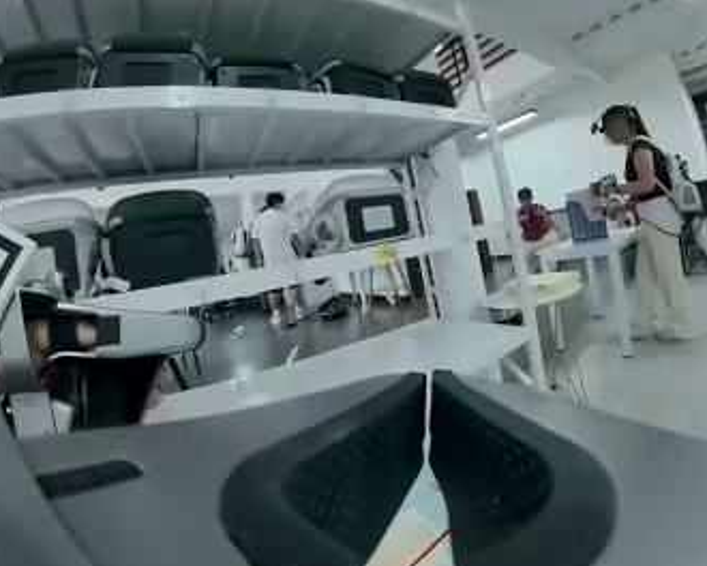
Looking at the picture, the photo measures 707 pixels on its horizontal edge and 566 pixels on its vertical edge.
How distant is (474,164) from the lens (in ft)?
13.358

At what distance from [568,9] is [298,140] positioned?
9.792 feet

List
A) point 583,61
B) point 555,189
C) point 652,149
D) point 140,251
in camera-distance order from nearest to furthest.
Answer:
point 140,251, point 652,149, point 583,61, point 555,189

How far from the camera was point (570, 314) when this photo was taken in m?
2.441

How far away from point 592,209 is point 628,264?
1928mm

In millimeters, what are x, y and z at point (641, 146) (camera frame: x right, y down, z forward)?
(1625, -727, 1259)

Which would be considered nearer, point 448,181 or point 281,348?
point 448,181

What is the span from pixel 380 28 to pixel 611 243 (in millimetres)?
1790

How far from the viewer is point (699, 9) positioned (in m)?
1.268

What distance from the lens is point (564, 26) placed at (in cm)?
211.0

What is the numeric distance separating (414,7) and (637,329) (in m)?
2.460

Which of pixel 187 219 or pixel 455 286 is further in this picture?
pixel 455 286

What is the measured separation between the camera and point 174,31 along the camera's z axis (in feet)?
2.270

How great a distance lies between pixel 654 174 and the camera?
1.251m

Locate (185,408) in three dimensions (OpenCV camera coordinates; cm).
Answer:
(-52.7, 39.6, 100.4)

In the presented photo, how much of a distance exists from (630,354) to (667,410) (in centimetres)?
62.2

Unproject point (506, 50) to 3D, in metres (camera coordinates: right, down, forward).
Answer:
(1.881, -3.002, 3.163)

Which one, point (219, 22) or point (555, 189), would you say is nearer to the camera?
point (219, 22)

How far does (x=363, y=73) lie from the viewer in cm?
93.7

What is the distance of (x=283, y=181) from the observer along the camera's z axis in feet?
15.948

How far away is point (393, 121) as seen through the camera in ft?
3.221

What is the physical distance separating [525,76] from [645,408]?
390.0 centimetres

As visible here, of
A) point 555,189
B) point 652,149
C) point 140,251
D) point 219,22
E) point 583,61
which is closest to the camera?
point 140,251
